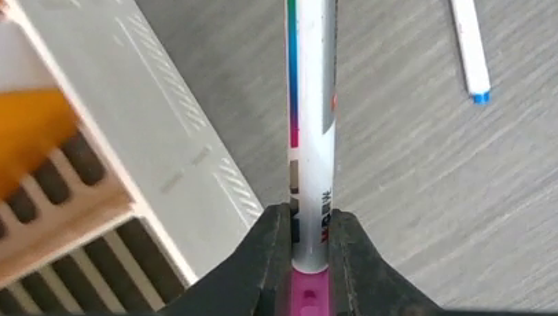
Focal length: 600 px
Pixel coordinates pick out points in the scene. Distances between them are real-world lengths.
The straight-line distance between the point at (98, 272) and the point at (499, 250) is eight inches.
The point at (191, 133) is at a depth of eleven inches.
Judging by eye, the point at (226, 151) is twelve inches from the camera.
